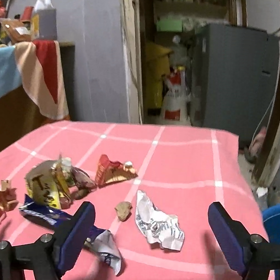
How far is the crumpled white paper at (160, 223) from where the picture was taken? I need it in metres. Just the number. 0.139
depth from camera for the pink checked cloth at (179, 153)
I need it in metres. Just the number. 0.262
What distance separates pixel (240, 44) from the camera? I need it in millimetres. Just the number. 734
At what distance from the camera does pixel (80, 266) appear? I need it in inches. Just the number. 4.5
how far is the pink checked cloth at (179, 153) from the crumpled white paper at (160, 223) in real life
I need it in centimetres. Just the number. 14.1
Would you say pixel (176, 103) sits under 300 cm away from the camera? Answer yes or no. yes
